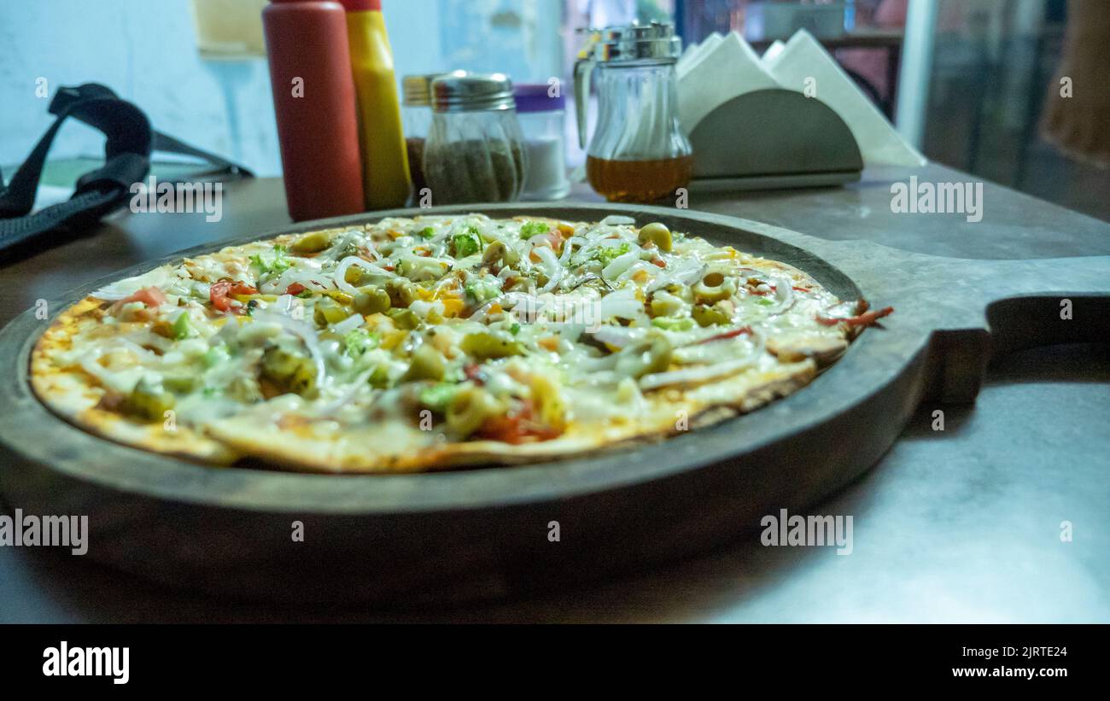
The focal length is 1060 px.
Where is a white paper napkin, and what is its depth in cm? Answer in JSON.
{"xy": [839, 97], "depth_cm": 75.5}
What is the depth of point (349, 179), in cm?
66.9
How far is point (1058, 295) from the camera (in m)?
0.461
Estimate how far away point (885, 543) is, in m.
0.374
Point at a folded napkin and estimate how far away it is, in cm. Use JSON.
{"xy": [786, 71], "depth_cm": 75.5}
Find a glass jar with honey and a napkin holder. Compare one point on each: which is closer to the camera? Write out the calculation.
Glass jar with honey: at (633, 113), depth ≈ 67.1 cm
Napkin holder: at (772, 143), depth ≈ 73.9 cm
Comparison: 67.1 < 73.9
Closer: glass jar with honey
